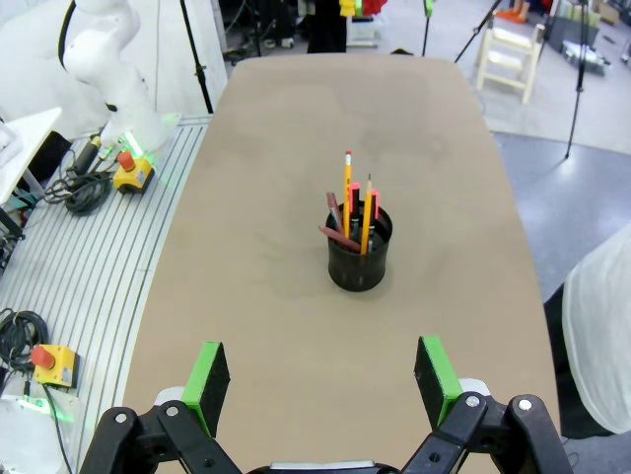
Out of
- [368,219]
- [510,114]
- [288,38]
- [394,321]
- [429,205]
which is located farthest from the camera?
[288,38]

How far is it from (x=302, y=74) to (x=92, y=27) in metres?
0.533

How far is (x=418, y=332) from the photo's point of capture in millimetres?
454

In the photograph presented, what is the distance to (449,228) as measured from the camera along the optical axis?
0.542 metres

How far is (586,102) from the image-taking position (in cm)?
232.1

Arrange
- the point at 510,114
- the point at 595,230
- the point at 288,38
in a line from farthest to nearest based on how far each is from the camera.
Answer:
1. the point at 288,38
2. the point at 510,114
3. the point at 595,230

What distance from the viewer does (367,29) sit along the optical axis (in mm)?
2736

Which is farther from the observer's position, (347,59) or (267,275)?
(347,59)

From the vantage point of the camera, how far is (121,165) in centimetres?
76.0

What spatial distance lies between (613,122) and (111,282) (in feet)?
11.638

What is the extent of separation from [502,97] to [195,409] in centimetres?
291.0

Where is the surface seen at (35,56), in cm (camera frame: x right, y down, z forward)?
(-147.5, -99.7, 125.3)

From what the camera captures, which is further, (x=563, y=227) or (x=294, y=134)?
(x=563, y=227)

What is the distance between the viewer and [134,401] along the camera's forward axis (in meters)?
0.419

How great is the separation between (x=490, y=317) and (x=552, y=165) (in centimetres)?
204.9

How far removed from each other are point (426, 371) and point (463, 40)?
3.591 meters

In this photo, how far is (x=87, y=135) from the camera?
3.250ft

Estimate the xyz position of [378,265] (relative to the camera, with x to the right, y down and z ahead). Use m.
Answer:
(0.079, 0.023, 0.451)

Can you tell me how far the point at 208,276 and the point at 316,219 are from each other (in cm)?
19.0

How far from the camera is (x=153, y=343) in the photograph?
46.7cm

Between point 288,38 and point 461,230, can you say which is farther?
point 288,38

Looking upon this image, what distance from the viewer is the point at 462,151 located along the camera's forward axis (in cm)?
63.7

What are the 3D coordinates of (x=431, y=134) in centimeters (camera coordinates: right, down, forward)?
(23.1, -22.4, 66.7)
